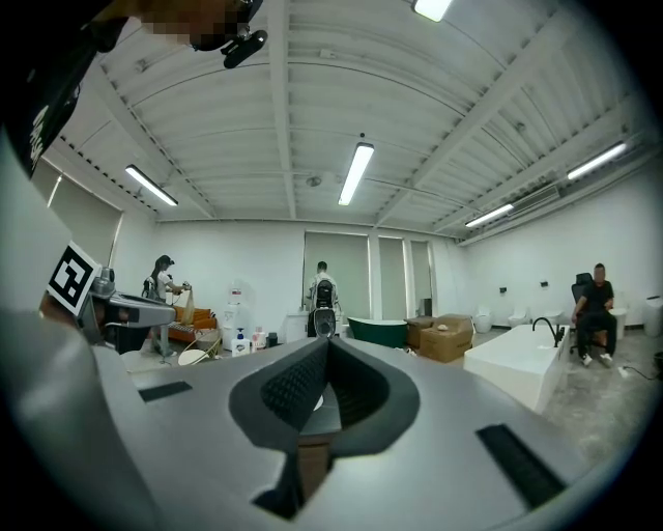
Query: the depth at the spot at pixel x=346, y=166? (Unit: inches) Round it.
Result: Roughly 80 inches
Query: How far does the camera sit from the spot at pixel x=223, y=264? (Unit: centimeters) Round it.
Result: Roughly 299 centimeters
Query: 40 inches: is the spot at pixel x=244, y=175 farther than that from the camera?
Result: Yes
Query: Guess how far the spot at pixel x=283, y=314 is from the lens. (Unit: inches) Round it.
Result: Roughly 118 inches
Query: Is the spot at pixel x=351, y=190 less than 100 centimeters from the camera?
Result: No
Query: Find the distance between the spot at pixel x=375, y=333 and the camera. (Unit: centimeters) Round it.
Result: Roughly 256 centimeters
